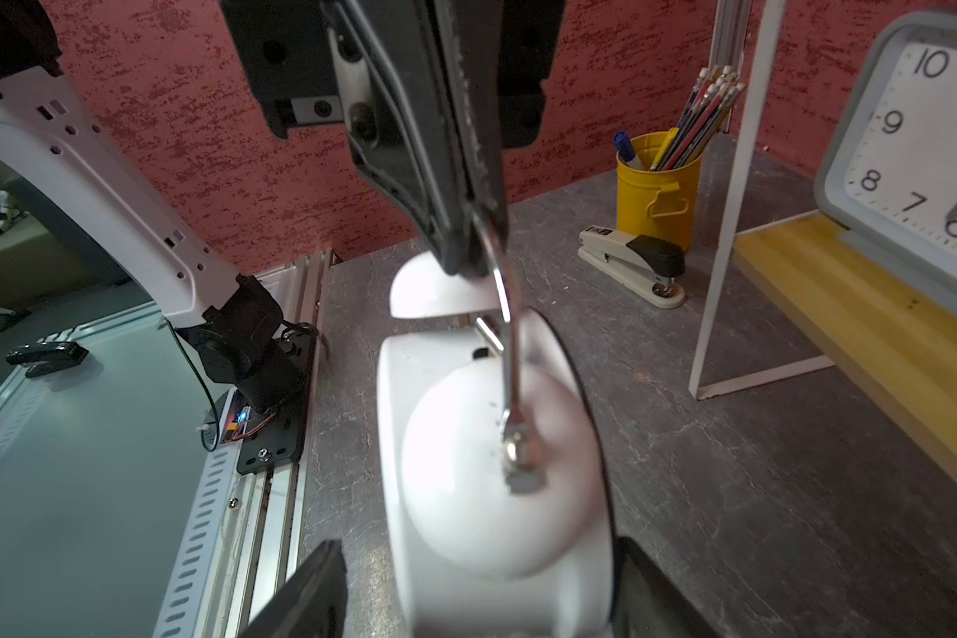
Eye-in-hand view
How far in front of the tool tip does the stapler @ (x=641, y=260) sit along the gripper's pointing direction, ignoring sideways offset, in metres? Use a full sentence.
The axial distance from the jaws to the stapler @ (x=641, y=260) is 0.380 m.
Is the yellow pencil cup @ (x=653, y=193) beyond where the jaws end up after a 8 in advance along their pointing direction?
yes
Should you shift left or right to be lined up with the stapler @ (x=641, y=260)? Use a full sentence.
In the photo, the stapler @ (x=641, y=260) is found to the right of the gripper.
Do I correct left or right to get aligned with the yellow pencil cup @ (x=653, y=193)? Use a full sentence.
To bring the tool in line with the yellow pencil cup @ (x=653, y=193), nudge it right.
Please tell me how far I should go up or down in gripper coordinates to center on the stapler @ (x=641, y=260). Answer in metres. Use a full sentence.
In the end effector's frame, the vertical correction needed to align with the stapler @ (x=641, y=260) is 0.043 m down.
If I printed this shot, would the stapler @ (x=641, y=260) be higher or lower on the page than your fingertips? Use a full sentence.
The stapler @ (x=641, y=260) is higher in the shot.
